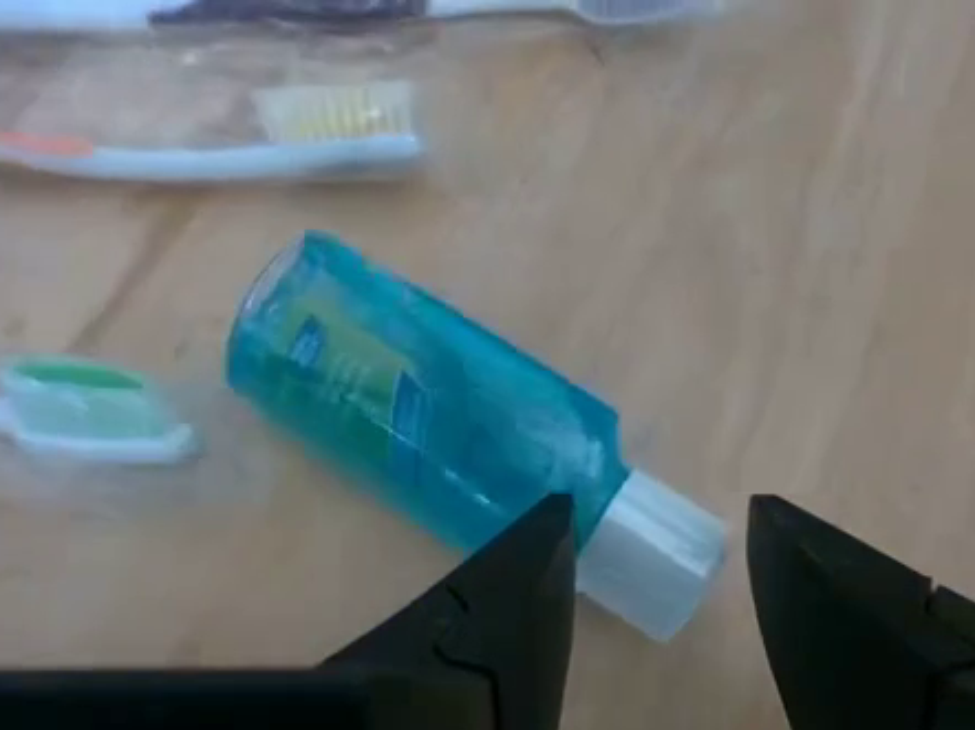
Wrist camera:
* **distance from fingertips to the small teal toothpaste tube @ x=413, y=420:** 4.4 cm.
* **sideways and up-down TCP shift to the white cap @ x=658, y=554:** 0.0 cm right and 0.6 cm down.
